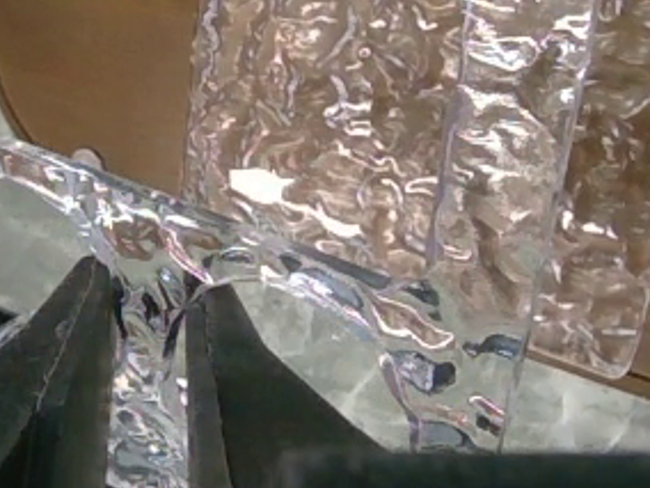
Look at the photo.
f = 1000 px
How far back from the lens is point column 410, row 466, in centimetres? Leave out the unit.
3.5
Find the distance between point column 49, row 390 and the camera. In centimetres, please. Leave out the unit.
9.1
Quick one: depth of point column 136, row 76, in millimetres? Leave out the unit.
264
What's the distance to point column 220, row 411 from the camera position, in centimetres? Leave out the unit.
8.8
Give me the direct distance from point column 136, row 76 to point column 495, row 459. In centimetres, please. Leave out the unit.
24.2
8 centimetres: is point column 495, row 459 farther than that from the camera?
No.
